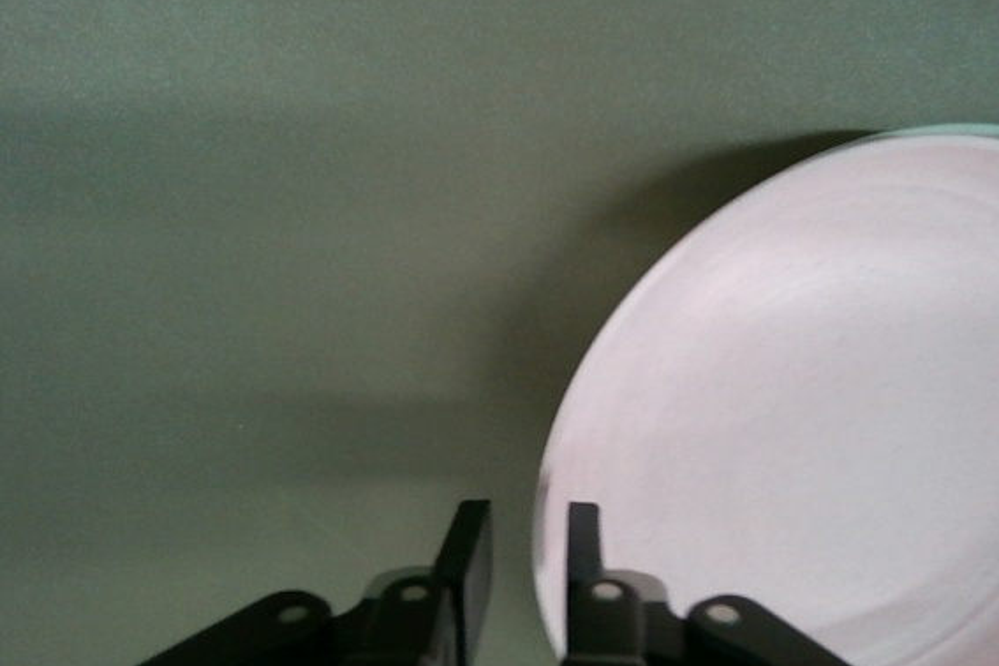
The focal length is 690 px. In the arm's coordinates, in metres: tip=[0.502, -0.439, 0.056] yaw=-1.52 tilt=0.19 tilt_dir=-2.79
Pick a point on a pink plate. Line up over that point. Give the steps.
Pink plate: pixel (848, 418)
Where the gripper would land: (526, 535)
Gap right in the image ~ 0.098 m
Gap up in the image ~ 0.016 m
Image right, in the arm's axes = (cos(yaw), sin(yaw)) = (cos(-1.52), sin(-1.52)) = (0.051, -0.999)
Image up, in the arm's axes = (-sin(yaw), cos(yaw)) = (0.999, 0.051)
Move = gap right * image right + gap up * image up = 0.098 * (0.051, -0.999) + 0.016 * (0.999, 0.051) = (0.021, -0.097) m
Target = tip + move = (0.502, -0.439) + (0.021, -0.097) = (0.523, -0.536) m
Length of the move = sqrt(0.021**2 + (-0.097)**2) = 0.099 m
Lined up before the move (within 0.02 m)? 0.099 >= 0.02, so no
